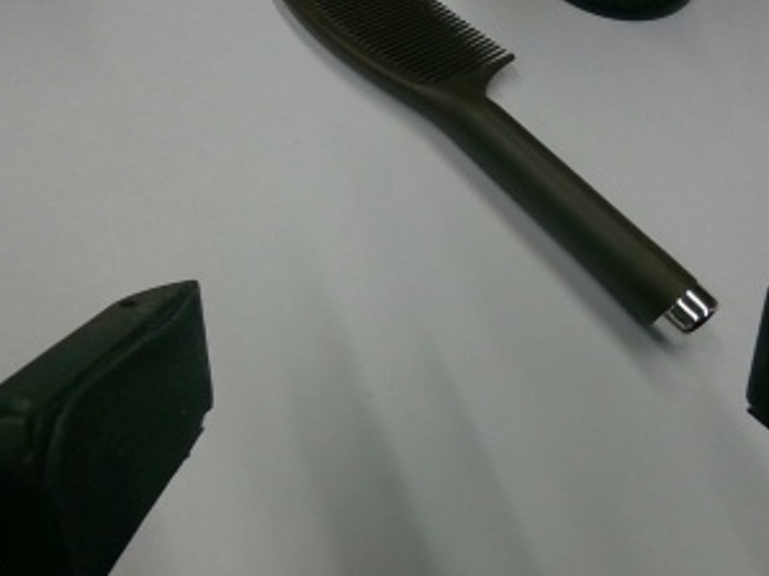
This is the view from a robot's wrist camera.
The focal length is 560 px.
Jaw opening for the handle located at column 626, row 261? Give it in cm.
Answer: Approx. 1.8 cm
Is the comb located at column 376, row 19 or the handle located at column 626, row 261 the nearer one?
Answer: The handle
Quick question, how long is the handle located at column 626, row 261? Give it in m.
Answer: Approx. 0.113 m
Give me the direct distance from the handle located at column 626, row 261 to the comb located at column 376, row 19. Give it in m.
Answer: Approx. 0.131 m
